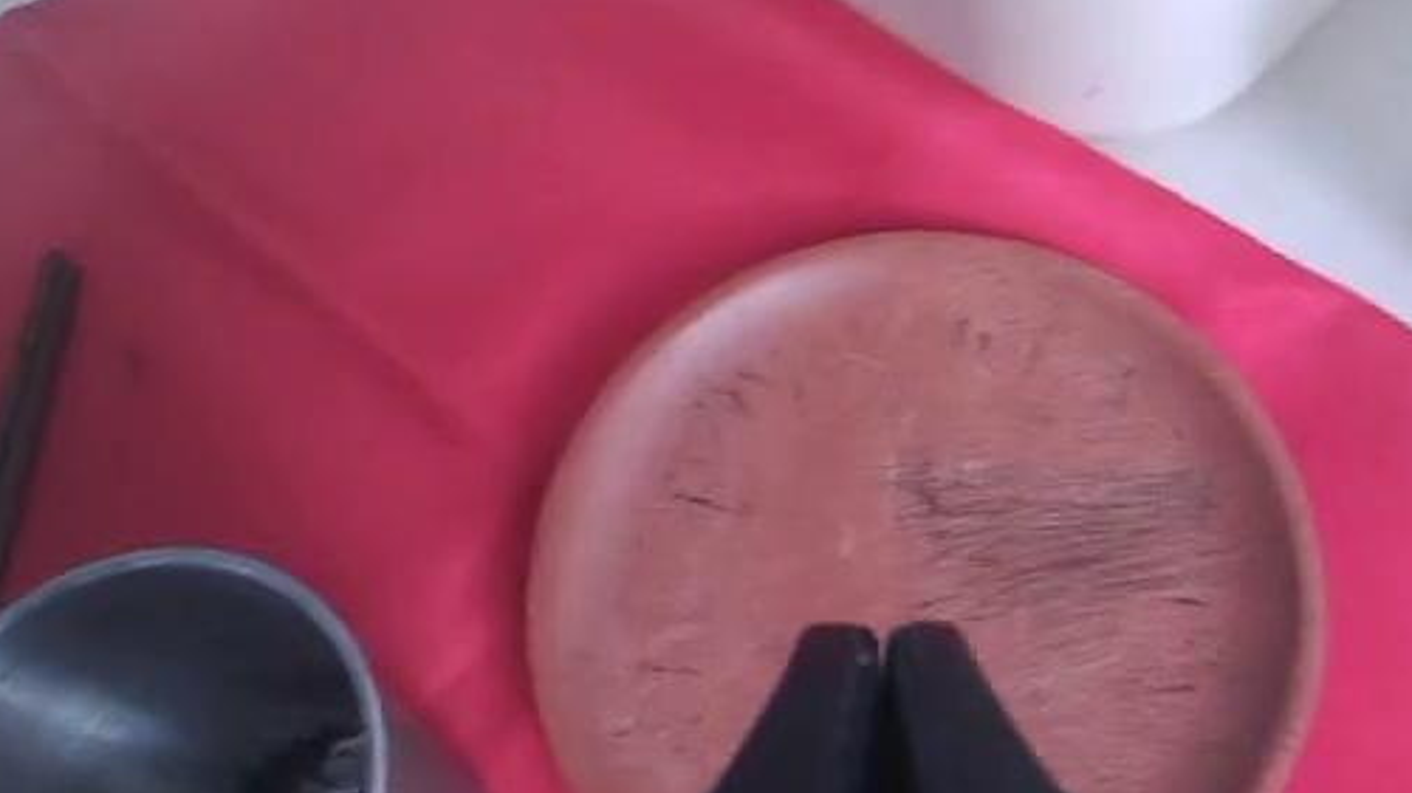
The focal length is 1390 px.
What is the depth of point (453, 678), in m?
0.28
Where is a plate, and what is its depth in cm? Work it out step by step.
Position in the image: (893, 430)
Edges: (540, 533), (1317, 585)
Span in the image = √((1317 − 540)² + (585 − 533)²) = 779 px
True span ≈ 15.1 cm
Depth = focal length × true span / span in the image = 1390 × 15.1 / 779 = 26.9 cm
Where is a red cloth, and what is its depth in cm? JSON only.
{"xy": [422, 105], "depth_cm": 34.7}
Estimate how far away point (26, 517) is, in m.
0.31
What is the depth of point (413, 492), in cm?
30.2
